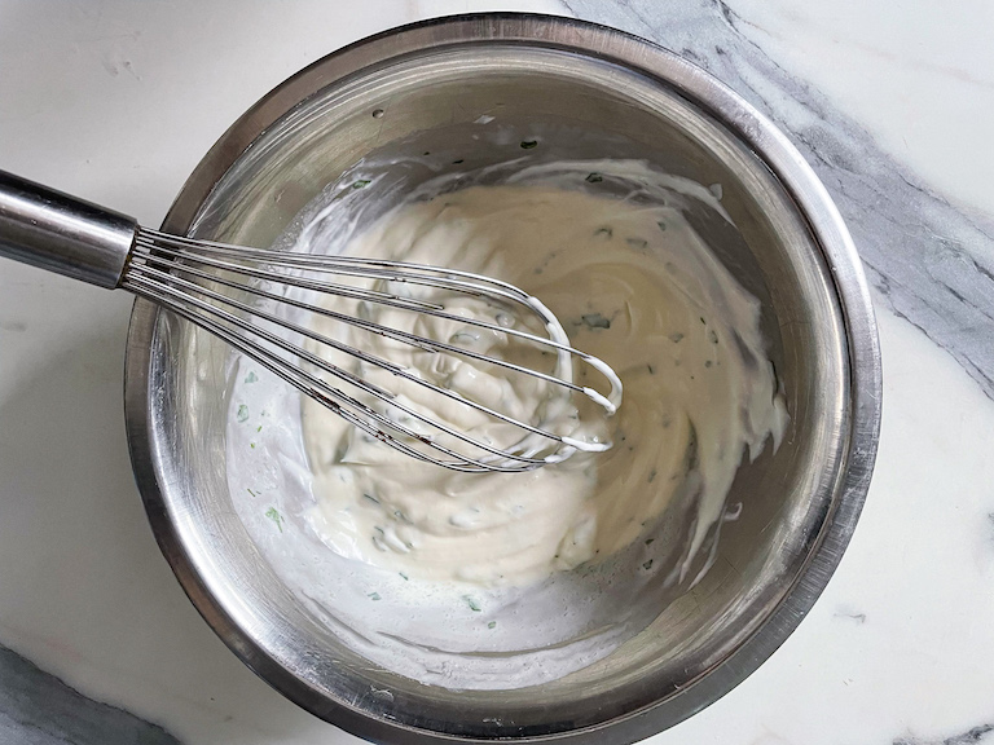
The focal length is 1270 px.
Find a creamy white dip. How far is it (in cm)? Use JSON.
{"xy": [545, 521], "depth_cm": 42.0}
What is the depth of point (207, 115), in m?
0.419
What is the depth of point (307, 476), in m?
0.415
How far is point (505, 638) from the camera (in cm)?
39.7
